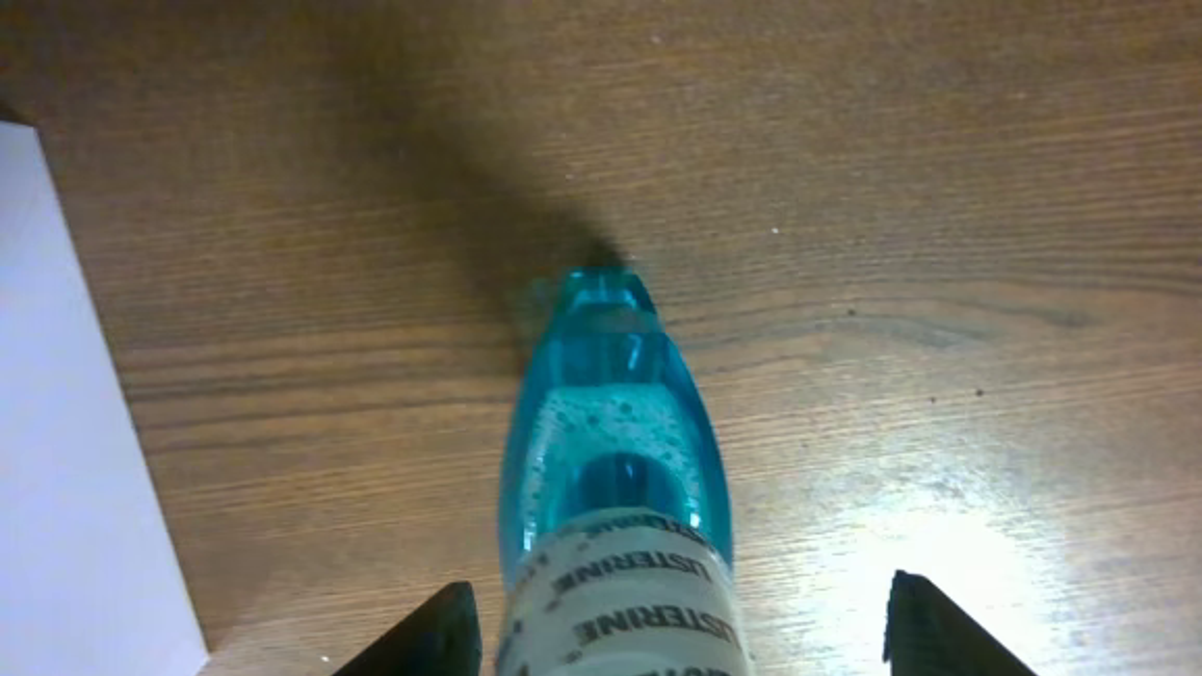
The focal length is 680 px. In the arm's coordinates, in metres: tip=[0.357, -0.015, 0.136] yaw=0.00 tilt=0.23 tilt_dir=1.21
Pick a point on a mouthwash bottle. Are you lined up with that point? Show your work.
Mouthwash bottle: at (620, 658)
Where the gripper would land: (627, 384)
Error right in the picture ≈ -0.006 m
Error up in the picture ≈ 0.011 m (as if seen from straight overhead; perspective puts the point's pixel below the landing spot)
Picture right, in the arm's axes = (cos(yaw), sin(yaw)) = (cos(0.00), sin(0.00)) = (1.000, 0.000)
Picture up, in the arm's axes = (-sin(yaw), cos(yaw)) = (0.000, 1.000)
Move = error right × picture right + error up × picture up = -0.006 × (1.000, 0.000) + 0.011 × (0.000, 1.000) = (-0.006, 0.011) m
Goal = tip + move = (0.357, -0.015) + (-0.006, 0.011) = (0.351, -0.004) m
Length of the move = √((-0.006)² + 0.011²) = 0.013 m
Lined up (within 0.02 m)? 0.013 < 0.02, so yes
